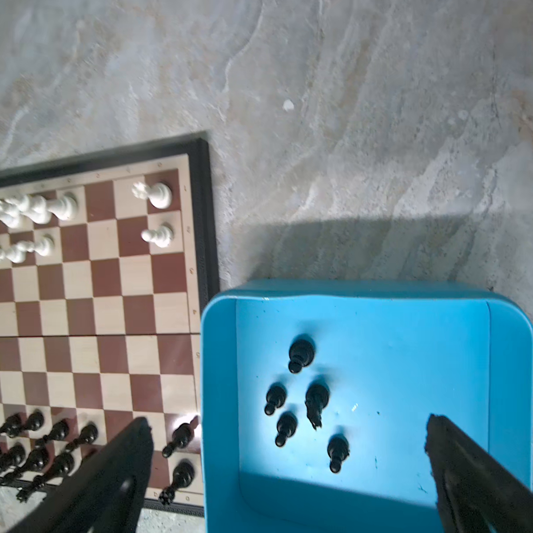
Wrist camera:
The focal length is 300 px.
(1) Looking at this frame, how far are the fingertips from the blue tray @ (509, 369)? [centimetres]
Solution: That's about 15.0 centimetres.
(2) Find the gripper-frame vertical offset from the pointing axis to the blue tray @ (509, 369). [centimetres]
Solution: Move the gripper 4.1 centimetres down.
